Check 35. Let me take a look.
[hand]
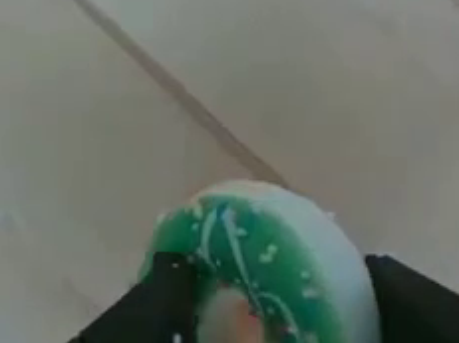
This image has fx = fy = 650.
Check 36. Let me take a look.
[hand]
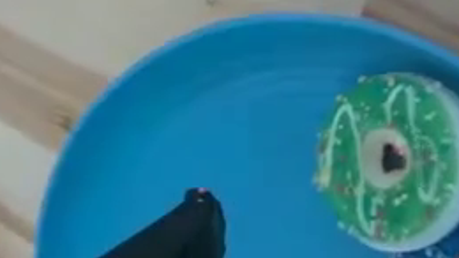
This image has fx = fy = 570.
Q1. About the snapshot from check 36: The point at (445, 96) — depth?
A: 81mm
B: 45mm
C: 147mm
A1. C

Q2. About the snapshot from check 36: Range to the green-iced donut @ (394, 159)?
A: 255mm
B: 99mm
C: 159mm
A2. C

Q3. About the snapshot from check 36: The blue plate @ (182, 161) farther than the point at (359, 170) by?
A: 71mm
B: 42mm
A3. B

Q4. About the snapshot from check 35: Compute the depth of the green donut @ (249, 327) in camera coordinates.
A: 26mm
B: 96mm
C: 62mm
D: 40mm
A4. B

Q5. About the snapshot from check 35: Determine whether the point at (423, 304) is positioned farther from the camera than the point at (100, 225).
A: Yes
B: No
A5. B

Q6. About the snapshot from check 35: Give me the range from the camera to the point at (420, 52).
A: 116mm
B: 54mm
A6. A

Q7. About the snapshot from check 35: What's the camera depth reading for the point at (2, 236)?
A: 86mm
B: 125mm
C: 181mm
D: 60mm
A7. B

